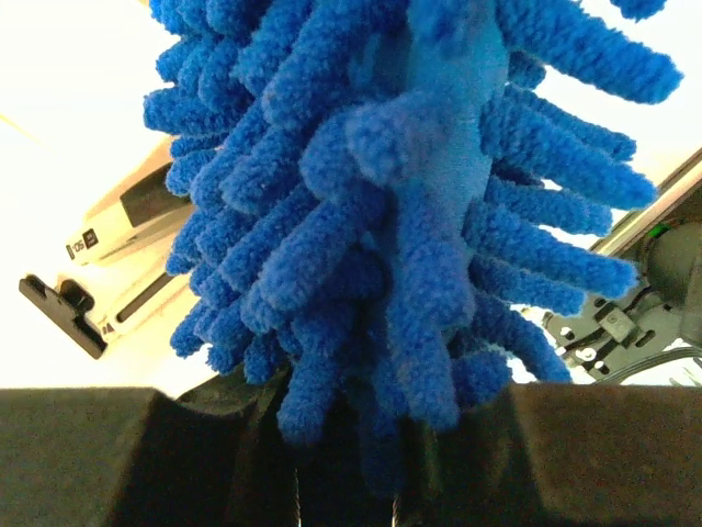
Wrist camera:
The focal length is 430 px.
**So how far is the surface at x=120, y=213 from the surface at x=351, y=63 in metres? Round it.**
0.31

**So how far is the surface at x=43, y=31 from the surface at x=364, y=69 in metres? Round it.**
0.44

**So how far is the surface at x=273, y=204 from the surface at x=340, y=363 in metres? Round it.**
0.03

